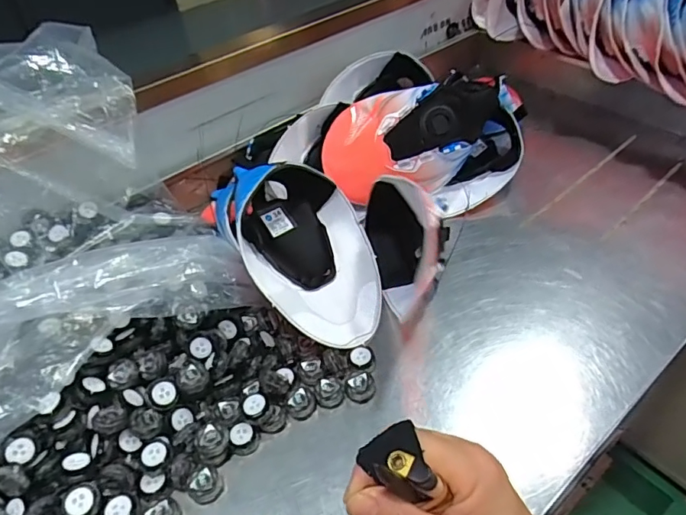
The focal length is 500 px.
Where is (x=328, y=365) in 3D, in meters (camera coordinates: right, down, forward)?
(-0.014, 0.103, 0.478)

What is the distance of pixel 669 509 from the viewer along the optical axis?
1.065m

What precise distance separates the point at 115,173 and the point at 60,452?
303 millimetres

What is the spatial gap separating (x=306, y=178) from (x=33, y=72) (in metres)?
0.302

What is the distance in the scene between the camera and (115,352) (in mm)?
465

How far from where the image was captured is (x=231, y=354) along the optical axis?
0.479m

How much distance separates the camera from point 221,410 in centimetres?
45.7

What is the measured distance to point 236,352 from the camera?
480mm

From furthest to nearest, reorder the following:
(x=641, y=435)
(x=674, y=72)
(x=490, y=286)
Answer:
(x=641, y=435)
(x=674, y=72)
(x=490, y=286)

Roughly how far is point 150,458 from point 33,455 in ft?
0.304

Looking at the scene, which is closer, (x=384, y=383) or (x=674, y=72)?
(x=384, y=383)

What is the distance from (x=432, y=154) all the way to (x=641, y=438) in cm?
89.7

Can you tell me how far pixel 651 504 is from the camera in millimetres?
1074

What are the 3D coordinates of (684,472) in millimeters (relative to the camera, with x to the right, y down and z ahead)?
(709, 446, 1043)

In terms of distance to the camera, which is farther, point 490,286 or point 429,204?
point 490,286

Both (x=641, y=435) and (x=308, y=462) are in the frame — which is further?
(x=641, y=435)

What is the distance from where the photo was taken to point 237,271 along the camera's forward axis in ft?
1.655

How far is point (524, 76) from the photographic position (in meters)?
0.828

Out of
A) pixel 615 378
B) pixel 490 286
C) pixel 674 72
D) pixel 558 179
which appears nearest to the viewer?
pixel 615 378

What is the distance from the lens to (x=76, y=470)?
0.407 meters

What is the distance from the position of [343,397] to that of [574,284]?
28.1 centimetres

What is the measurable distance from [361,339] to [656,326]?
29.5cm

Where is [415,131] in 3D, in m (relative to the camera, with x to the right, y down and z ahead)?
(0.086, -0.149, 0.596)
